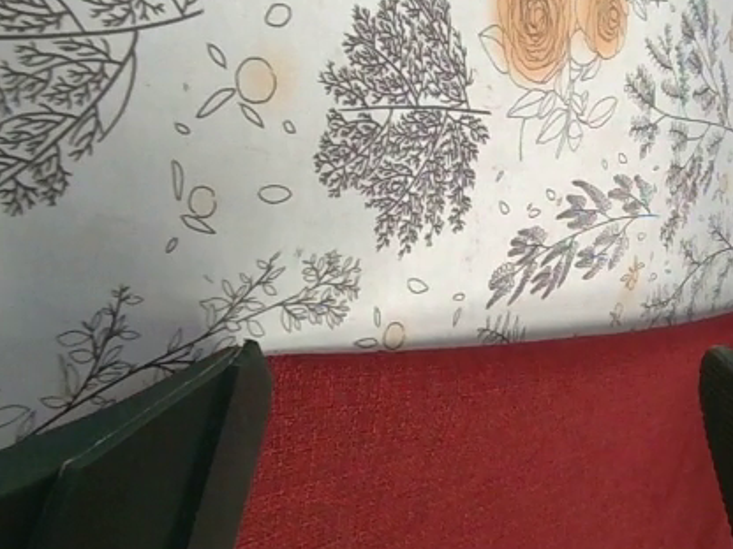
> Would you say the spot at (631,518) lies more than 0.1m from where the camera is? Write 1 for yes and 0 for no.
1
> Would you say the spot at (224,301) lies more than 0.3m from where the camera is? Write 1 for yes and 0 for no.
0
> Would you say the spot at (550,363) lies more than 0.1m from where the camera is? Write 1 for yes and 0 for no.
1
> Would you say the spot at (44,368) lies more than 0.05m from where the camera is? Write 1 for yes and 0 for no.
1
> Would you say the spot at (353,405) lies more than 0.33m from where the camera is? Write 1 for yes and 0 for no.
0
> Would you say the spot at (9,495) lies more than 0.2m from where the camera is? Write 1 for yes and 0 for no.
0
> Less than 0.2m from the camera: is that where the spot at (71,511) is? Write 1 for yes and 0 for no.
1
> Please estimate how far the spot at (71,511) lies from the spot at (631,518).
0.274m
